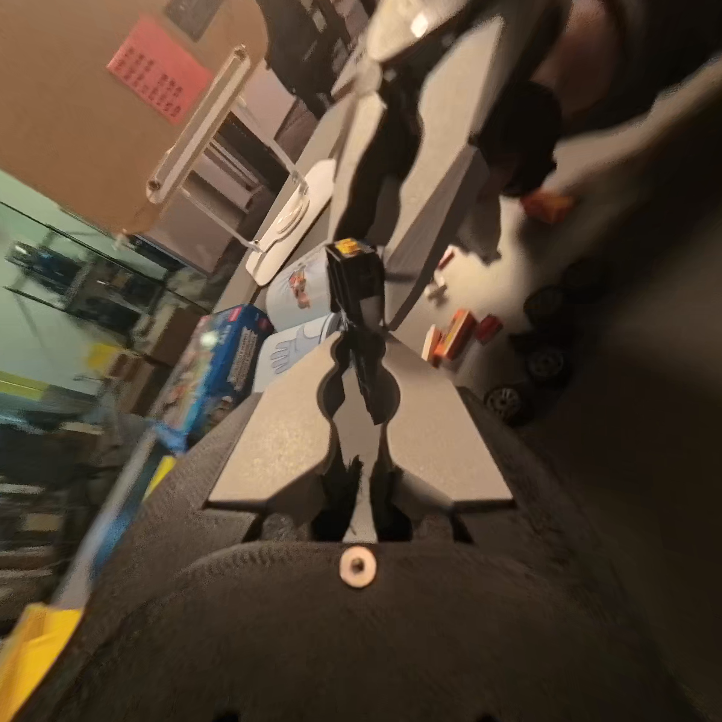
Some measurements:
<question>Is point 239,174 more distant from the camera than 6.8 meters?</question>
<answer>no</answer>
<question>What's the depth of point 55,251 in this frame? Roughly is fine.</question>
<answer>approx. 4.7 meters</answer>
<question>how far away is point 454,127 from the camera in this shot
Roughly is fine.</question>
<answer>approx. 0.1 meters</answer>
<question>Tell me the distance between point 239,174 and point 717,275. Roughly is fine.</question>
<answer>approx. 5.2 meters</answer>
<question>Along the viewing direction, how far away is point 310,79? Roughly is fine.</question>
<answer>approx. 2.3 meters</answer>
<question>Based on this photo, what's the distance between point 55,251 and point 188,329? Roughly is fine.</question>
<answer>approx. 4.2 meters</answer>
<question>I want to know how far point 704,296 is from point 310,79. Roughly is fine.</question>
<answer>approx. 3.0 meters</answer>
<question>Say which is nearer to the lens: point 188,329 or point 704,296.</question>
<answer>point 704,296</answer>
